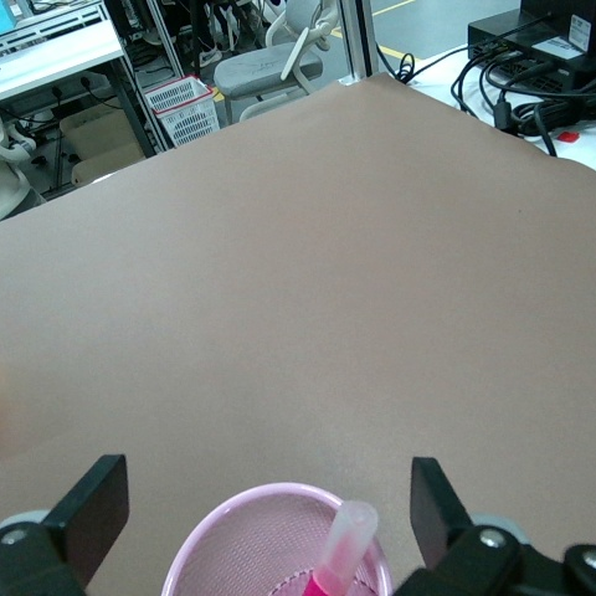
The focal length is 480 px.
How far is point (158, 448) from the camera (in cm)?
35.8
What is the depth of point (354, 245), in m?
0.479
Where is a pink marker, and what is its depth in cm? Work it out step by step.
Pixel: (353, 528)
Edge pixels: (325, 545), (362, 561)
Size in pixels = sqrt((362 - 325)^2 + (561 - 545)^2) = 40 px
True size ≈ 1.5 cm
Distance = focal length * true size / size in pixels = 480 * 1.5 / 40 = 18.0 cm
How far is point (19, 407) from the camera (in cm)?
42.5
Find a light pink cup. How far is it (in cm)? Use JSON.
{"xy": [256, 546], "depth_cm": 22.8}
